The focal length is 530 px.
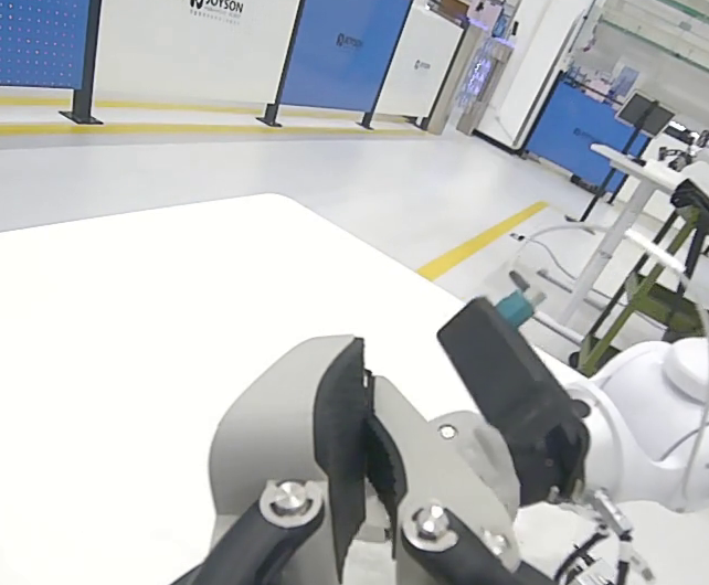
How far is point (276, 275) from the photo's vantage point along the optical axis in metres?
0.65

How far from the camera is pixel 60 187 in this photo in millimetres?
1958

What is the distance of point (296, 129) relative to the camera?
3.84 meters

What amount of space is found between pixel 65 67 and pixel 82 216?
98.6 centimetres

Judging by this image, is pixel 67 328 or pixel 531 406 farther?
pixel 67 328

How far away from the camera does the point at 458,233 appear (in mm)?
3387

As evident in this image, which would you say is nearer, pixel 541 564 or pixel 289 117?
pixel 541 564

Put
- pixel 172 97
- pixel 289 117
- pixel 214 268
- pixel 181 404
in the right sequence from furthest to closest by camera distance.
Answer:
pixel 289 117
pixel 172 97
pixel 214 268
pixel 181 404

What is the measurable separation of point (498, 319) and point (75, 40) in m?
2.74

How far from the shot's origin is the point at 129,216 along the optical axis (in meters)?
0.65

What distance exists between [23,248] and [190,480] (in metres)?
0.31

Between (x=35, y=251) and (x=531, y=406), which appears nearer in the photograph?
(x=531, y=406)

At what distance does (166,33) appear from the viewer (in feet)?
9.32

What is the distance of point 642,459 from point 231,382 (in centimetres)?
32.3

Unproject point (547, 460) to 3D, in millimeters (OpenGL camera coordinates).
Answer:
(107, -92, -277)

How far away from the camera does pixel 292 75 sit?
12.794 ft

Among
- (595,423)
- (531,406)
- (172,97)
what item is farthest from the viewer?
(172,97)

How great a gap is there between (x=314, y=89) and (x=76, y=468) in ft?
13.77

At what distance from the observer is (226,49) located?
3250 millimetres

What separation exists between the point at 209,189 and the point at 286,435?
2.45m

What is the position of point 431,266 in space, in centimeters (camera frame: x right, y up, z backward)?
(39.0, 12.9, -274.0)

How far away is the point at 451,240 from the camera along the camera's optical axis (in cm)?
320.4

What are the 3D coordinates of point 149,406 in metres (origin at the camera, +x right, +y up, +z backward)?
(-0.155, -0.086, -0.397)
